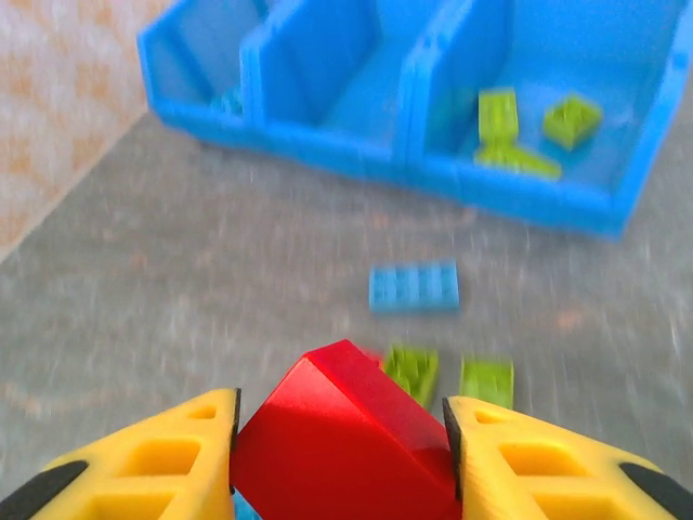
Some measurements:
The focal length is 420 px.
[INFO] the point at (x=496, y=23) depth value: 0.375 metres
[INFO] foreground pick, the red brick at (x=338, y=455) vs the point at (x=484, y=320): the red brick at (x=338, y=455)
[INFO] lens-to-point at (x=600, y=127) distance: 0.359 metres
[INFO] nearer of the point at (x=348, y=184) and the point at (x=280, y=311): the point at (x=280, y=311)
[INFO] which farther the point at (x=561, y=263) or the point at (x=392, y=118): the point at (x=392, y=118)
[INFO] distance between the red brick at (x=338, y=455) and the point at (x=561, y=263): 0.280 metres
